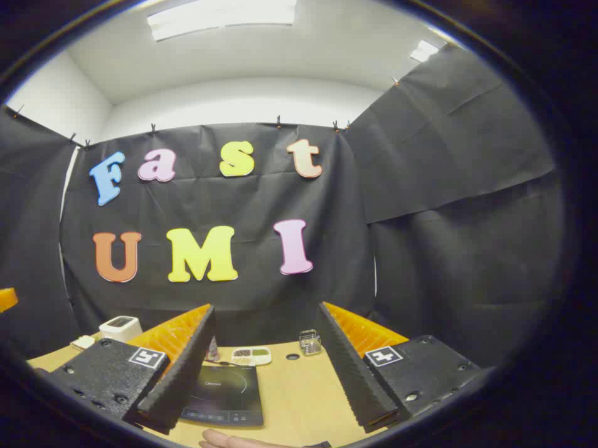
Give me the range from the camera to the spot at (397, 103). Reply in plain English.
Around 74.8 cm.
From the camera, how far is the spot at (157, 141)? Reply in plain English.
About 96.8 cm from the camera.
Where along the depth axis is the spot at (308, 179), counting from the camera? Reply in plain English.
Approximately 114.1 cm.
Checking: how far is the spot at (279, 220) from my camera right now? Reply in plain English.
It's roughly 105.3 cm from the lens.
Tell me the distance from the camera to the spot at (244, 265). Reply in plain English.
Around 95.7 cm.
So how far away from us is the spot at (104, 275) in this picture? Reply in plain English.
The spot at (104, 275) sits about 68.7 cm away.
